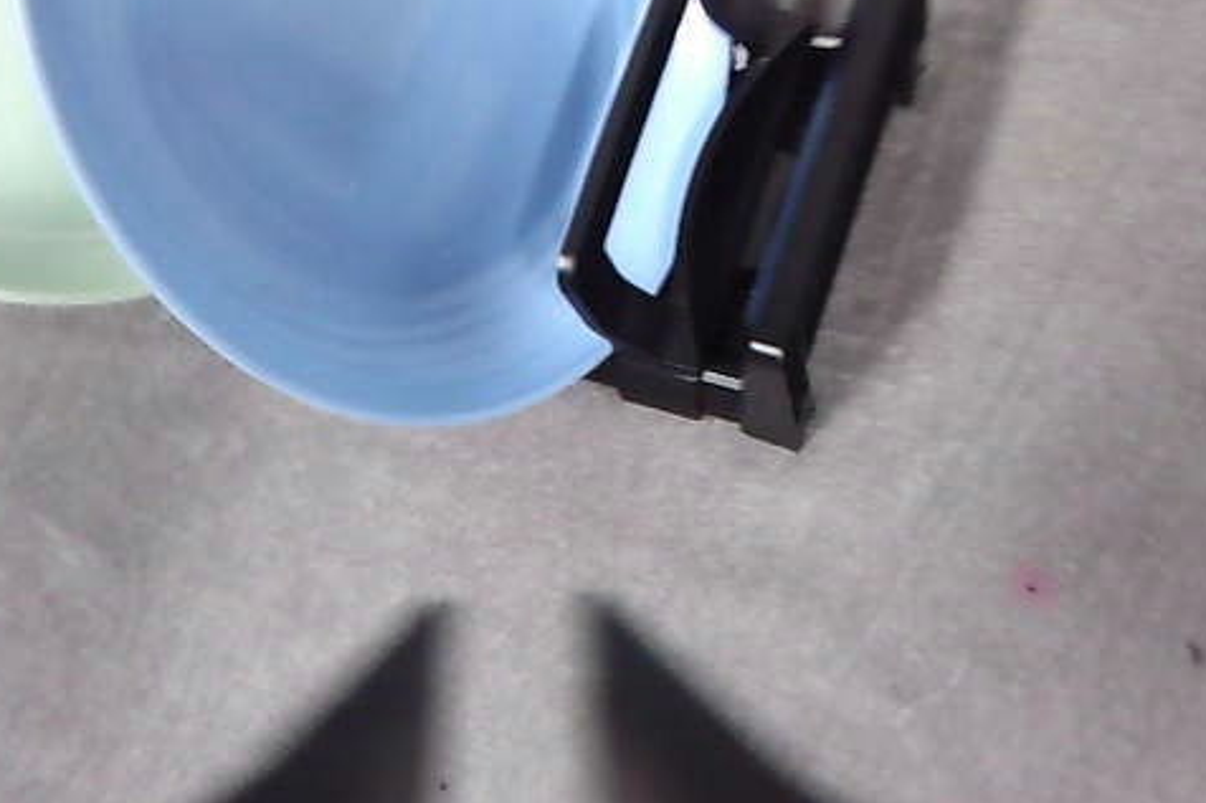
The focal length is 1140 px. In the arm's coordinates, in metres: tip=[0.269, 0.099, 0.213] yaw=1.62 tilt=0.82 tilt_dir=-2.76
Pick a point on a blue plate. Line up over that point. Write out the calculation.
Blue plate: at (343, 62)
Spot straight below the gripper: (744, 753)
Offset right in the picture: about -0.075 m
Offset up in the picture: about 0.154 m
Picture right, in the arm's axes = (cos(yaw), sin(yaw)) = (cos(1.62), sin(1.62)) = (-0.049, 0.999)
Picture up, in the arm's axes = (-sin(yaw), cos(yaw)) = (-0.999, -0.049)
Move = offset right * picture right + offset up * picture up = -0.075 * (-0.049, 0.999) + 0.154 * (-0.999, -0.049) = (-0.150, -0.082) m
New position = tip + move = (0.269, 0.099) + (-0.150, -0.082) = (0.119, 0.017) m
Length of the move = sqrt((-0.150)^2 + (-0.082)^2) = 0.171 m
Lined up to begin with (within 0.02 m)? 0.171 >= 0.02, so no
